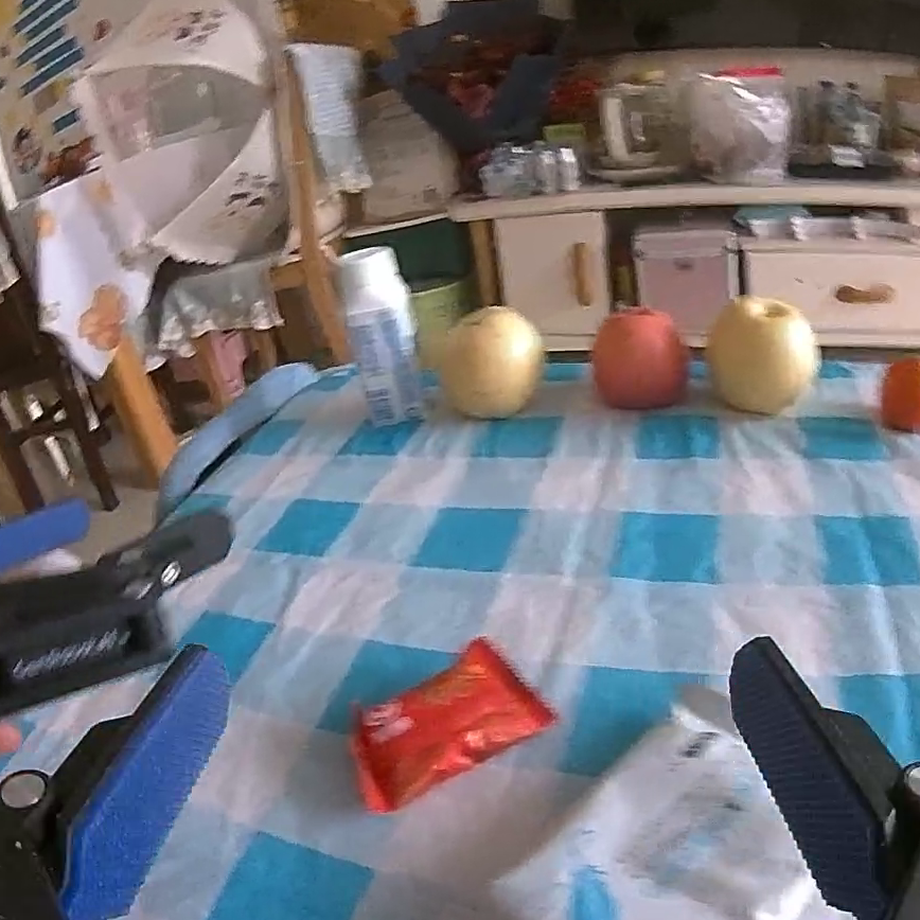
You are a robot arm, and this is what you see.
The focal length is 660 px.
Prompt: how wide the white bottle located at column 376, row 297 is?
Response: roughly 0.05 m

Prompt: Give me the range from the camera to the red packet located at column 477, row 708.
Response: Maybe 0.25 m.

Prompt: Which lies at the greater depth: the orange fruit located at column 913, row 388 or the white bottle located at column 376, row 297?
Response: Farther: the white bottle

